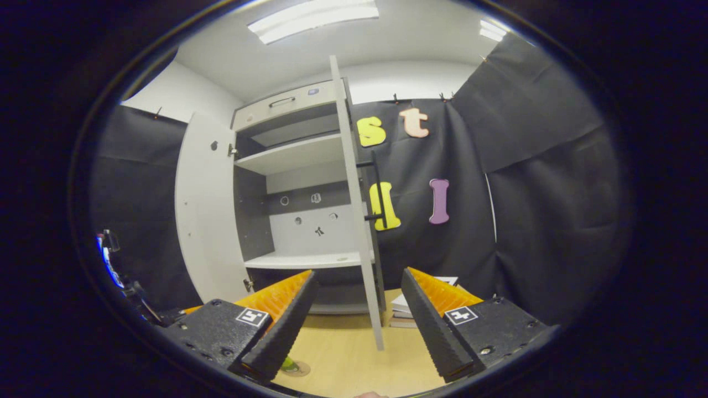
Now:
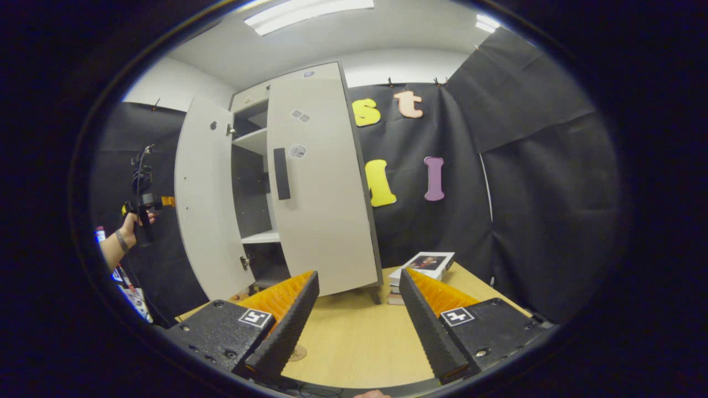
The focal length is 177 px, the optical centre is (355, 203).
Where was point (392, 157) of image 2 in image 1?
[397, 179]
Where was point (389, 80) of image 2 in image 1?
[395, 97]
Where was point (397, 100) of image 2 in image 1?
[403, 119]
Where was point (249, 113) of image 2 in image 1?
[252, 131]
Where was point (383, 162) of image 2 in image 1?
[387, 185]
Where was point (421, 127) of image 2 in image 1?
[426, 147]
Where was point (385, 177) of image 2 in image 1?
[389, 200]
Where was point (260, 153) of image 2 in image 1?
[263, 174]
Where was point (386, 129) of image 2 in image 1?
[392, 149]
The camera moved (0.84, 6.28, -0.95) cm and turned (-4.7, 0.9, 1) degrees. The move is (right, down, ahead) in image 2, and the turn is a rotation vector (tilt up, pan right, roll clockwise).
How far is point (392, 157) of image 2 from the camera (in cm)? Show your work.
Same point in image 1: (397, 179)
Lens distortion: too large to triangulate
Depth ≈ 100.8 cm
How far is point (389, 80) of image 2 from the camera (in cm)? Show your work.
Same point in image 1: (395, 97)
Lens distortion: too large to triangulate
Depth ≈ 106.4 cm
